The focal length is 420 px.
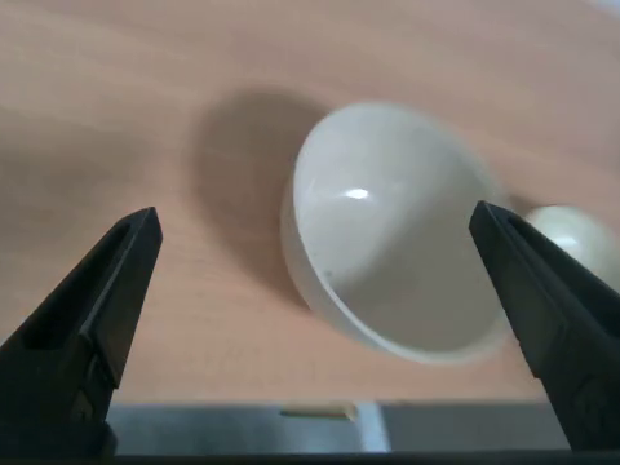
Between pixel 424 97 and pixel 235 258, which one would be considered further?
pixel 424 97

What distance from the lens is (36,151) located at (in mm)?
234

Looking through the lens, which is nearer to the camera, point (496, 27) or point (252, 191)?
point (252, 191)

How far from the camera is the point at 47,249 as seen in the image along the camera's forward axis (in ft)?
0.721

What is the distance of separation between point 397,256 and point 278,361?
110mm

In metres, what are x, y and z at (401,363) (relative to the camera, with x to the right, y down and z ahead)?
(0.062, 0.090, 0.291)

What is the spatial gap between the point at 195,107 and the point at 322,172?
0.100 metres

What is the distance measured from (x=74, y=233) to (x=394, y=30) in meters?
0.357

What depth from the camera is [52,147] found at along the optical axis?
239 millimetres

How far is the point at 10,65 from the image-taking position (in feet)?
0.802

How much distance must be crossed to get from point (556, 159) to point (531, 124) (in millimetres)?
46

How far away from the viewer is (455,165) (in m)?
0.287

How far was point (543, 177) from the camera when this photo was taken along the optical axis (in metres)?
0.447

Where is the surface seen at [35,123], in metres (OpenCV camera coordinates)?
(-0.162, -0.064, 0.239)

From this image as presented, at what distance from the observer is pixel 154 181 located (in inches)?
10.24

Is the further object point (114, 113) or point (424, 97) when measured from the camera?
point (424, 97)

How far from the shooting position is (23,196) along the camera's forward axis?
0.223m
